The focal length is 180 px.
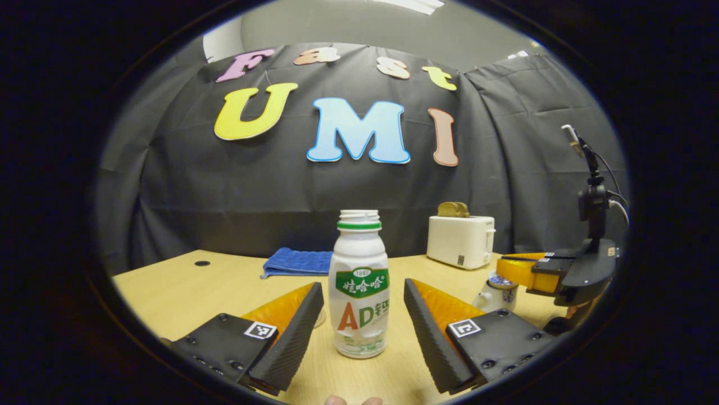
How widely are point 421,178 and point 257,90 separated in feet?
2.709

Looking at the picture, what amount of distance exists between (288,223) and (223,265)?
301mm

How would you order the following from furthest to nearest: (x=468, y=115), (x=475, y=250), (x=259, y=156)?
(x=468, y=115)
(x=259, y=156)
(x=475, y=250)

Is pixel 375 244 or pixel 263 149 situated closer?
pixel 375 244

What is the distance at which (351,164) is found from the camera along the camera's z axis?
23.22 inches

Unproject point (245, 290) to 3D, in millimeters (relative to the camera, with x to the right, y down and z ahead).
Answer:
(-281, 238, 326)

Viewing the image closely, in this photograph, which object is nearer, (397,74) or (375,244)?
(375,244)

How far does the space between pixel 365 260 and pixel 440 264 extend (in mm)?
490

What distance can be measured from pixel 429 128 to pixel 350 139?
1.198 ft

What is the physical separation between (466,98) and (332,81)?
2.581 ft

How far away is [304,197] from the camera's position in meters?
0.568

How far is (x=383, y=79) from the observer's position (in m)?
0.636

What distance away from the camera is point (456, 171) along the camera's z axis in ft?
2.331

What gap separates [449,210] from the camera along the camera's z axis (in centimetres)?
53.0

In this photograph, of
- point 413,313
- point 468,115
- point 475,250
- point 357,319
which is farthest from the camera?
point 468,115

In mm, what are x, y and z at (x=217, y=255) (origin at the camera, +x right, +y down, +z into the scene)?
(-567, 229, 519)

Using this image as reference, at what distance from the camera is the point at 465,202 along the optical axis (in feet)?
2.343

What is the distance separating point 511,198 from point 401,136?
25.59 inches

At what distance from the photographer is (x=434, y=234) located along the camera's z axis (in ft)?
1.870

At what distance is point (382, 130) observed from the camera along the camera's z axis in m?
0.610

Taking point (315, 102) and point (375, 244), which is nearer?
point (375, 244)

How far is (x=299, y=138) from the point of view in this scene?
56.5 centimetres

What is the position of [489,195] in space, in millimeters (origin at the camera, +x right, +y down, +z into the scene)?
(621, -51, 704)
